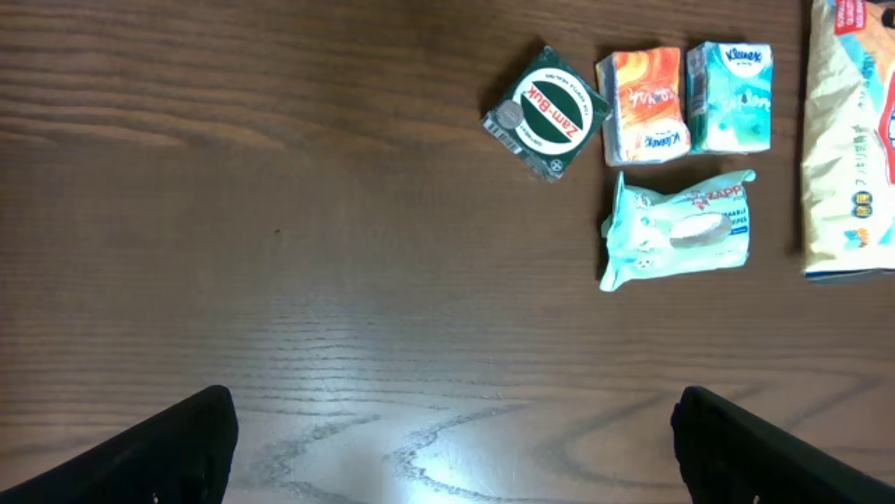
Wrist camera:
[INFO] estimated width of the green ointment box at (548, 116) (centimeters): 6
